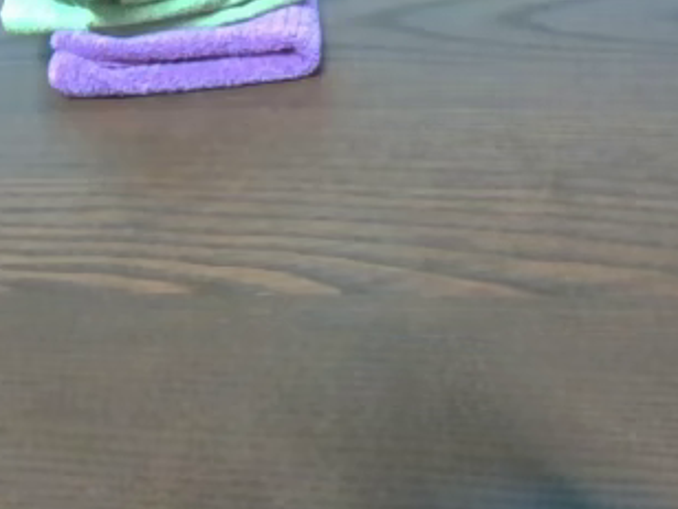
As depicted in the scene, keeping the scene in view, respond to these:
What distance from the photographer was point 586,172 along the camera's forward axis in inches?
13.21

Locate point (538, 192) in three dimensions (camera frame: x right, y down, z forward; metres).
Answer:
(0.091, -0.028, 0.326)

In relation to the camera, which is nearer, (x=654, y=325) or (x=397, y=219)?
(x=654, y=325)

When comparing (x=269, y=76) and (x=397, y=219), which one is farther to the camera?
(x=269, y=76)

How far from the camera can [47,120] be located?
40.7 centimetres

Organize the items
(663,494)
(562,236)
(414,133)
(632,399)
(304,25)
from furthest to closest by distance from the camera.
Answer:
(304,25)
(414,133)
(562,236)
(632,399)
(663,494)

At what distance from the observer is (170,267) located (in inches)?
12.04

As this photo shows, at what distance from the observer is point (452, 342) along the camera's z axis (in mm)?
263

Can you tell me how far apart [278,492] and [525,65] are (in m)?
0.30

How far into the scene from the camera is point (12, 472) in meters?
0.23

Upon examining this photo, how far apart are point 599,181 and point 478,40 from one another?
0.505 feet

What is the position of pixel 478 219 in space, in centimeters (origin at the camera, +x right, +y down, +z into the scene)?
(6.2, -1.5, 31.6)

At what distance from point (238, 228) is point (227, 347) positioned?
72mm

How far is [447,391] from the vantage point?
246 millimetres

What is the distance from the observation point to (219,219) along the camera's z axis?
32.9 centimetres

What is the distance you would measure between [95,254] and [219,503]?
0.464 feet

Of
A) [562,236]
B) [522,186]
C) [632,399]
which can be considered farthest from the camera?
[522,186]

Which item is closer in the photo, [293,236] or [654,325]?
[654,325]

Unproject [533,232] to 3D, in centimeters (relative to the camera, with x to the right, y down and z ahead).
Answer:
(8.4, -0.9, 30.6)

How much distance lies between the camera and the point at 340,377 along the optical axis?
25.4 cm

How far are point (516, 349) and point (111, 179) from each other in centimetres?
21.6

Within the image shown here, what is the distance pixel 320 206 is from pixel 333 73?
12.6 cm

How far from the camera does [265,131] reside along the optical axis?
15.13 inches
